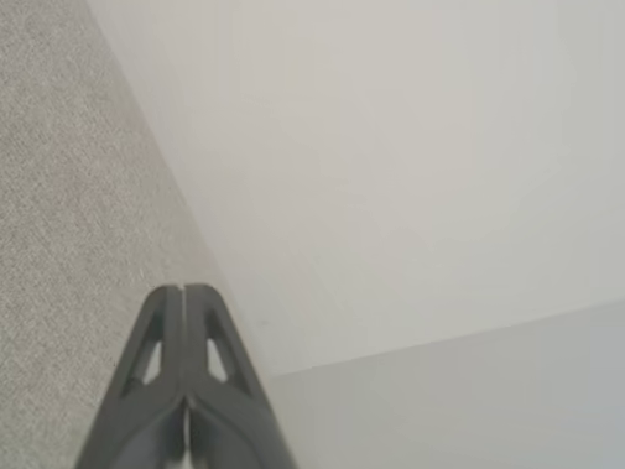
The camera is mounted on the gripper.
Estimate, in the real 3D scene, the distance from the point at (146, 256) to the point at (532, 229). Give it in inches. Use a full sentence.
The point at (532, 229) lies at a distance from the point at (146, 256) of about 21.3 in.
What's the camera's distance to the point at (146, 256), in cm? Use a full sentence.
Relative to the camera, the point at (146, 256) sits at a depth of 34.9 cm.
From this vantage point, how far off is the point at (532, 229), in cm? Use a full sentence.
Seen from the camera, the point at (532, 229) lies at a depth of 76.1 cm.
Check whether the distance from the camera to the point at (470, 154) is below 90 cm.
yes
